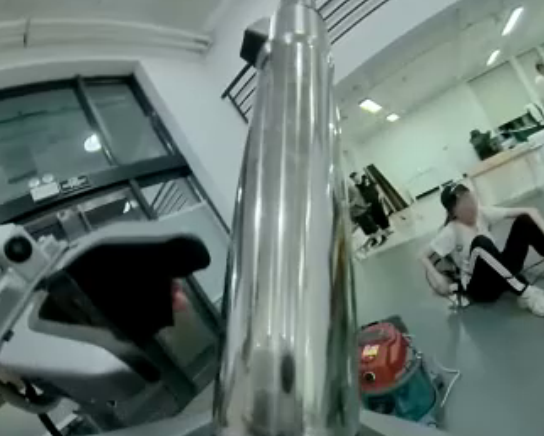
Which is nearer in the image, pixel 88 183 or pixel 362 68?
pixel 88 183

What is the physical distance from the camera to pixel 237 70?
4369mm

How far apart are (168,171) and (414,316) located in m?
3.40

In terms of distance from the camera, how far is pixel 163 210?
10.786ft

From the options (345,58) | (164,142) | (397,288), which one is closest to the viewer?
(397,288)

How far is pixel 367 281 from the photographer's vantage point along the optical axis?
2.87 meters

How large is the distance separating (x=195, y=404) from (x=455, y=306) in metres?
2.54

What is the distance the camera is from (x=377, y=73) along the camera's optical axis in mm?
3652

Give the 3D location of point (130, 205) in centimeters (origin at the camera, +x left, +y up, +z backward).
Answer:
(167.9, 20.6, -292.7)

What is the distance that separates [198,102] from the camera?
162.70 inches

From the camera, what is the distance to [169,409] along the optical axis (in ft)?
6.66

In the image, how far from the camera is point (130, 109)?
3798 mm

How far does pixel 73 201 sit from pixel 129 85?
2.53 meters

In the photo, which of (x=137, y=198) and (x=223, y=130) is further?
(x=223, y=130)

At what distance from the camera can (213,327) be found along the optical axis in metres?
2.84

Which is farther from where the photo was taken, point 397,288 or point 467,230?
point 397,288

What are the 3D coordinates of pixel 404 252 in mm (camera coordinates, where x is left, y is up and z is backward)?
(-1741, -397, -3101)

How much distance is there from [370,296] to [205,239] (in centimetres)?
224.0

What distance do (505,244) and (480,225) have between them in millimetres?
189

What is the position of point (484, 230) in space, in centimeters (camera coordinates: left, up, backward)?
(-123.0, -1.1, -123.7)

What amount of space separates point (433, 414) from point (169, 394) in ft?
8.12

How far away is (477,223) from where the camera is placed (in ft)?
4.07

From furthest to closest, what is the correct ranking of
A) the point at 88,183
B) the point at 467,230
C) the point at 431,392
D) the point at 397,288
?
the point at 88,183
the point at 397,288
the point at 467,230
the point at 431,392
